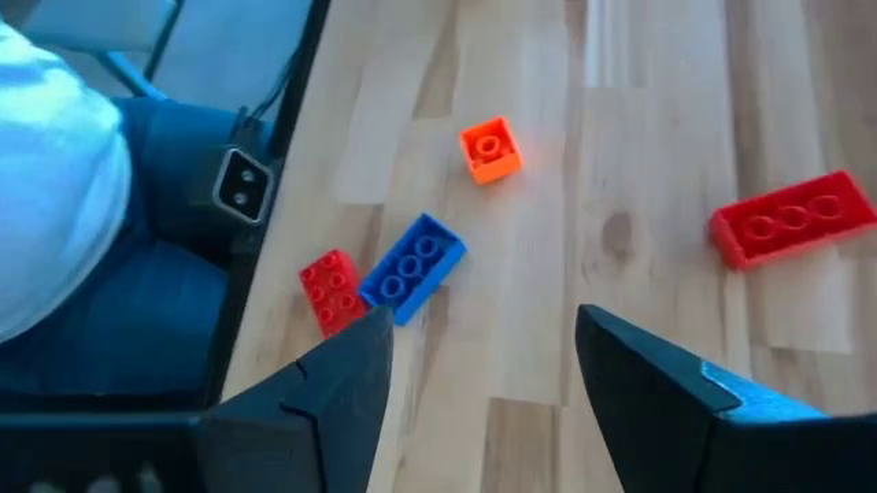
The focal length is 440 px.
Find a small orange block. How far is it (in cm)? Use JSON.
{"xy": [488, 145], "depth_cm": 28.7}
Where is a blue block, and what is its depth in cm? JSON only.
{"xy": [418, 262], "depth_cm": 26.8}
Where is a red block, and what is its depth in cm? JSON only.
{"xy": [814, 212], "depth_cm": 21.9}
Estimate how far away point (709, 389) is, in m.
0.07
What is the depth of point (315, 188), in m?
0.33
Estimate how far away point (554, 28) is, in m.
0.33
